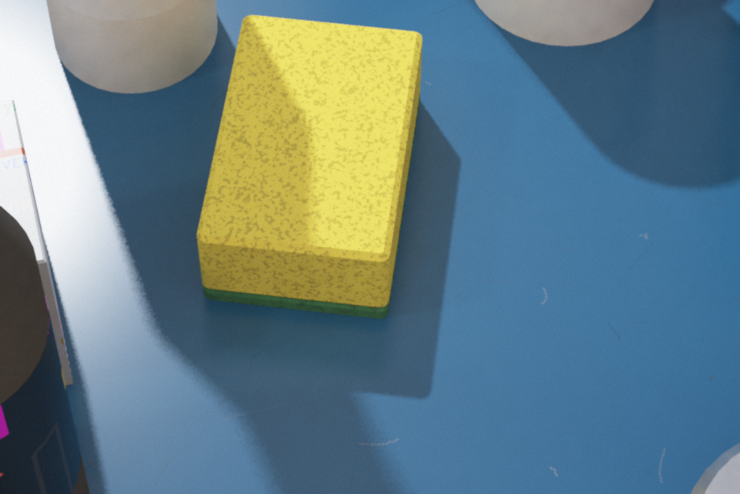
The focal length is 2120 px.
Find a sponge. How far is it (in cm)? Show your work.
Position in the image: (311, 167)
Edge pixels: (287, 308), (329, 23)
Apparent size = sqrt((329 - 287)^2 + (308 - 23)^2) = 288 px
Real size ≈ 10.1 cm
Depth = focal length * real size / apparent size = 2120 * 10.1 / 288 = 74.3 cm
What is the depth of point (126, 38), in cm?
73.2
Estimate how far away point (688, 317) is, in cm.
70.4
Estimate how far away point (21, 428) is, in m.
0.568
